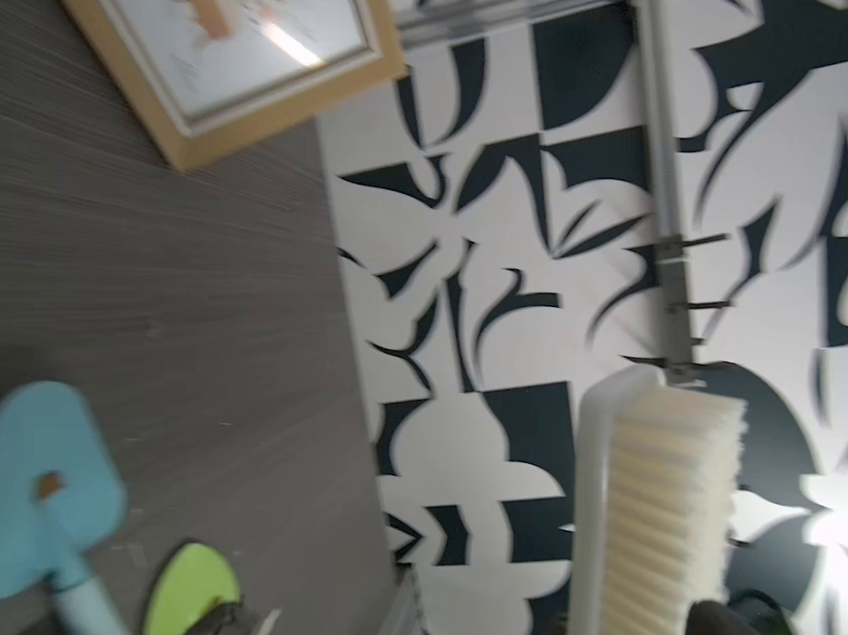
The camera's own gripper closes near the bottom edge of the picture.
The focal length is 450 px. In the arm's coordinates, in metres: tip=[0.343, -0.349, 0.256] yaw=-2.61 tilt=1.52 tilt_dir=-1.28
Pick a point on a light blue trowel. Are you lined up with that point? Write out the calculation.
Light blue trowel: pixel (46, 484)
Where the gripper would land if lowered vertically: left of the image
Offset right in the image ≈ 0.034 m
Offset up in the image ≈ 0.095 m
Image right, in the arm's axes = (cos(yaw), sin(yaw)) = (cos(-2.61), sin(-2.61)) = (-0.862, -0.507)
Image up, in the arm's axes = (-sin(yaw), cos(yaw)) = (0.507, -0.862)
Move = offset right × image right + offset up × image up = 0.034 × (-0.862, -0.507) + 0.095 × (0.507, -0.862) = (0.019, -0.099) m
Target = tip + move = (0.343, -0.349) + (0.019, -0.099) = (0.362, -0.448) m
Distance to move = √(0.019² + (-0.099)²) = 0.101 m
Lined up (within 0.02 m)? 0.101 ≥ 0.02, so no
